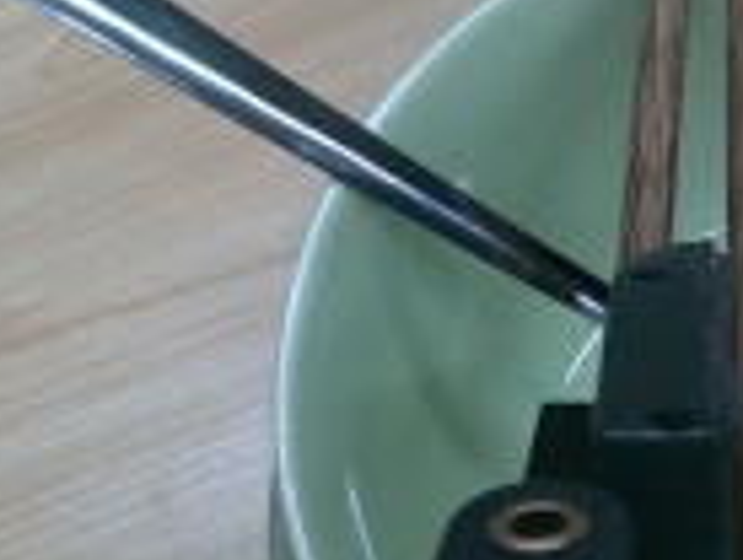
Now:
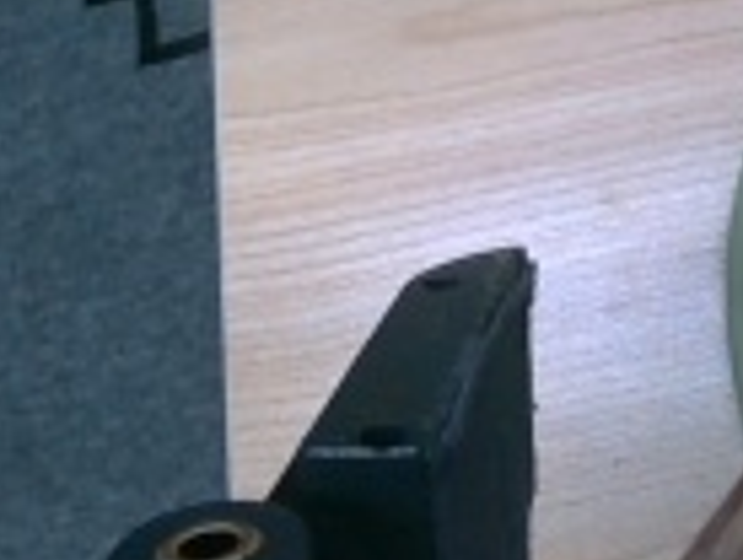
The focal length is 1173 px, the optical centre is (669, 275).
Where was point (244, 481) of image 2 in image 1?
out of view
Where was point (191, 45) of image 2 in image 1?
out of view
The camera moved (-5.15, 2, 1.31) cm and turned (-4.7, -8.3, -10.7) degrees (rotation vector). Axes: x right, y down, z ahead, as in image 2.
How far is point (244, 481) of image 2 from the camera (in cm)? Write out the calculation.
Match in image 1: out of view, so can't triangulate
Depth: about 18.9 cm
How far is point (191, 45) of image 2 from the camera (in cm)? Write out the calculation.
Match in image 1: out of view, so can't triangulate
Depth: about 102.1 cm
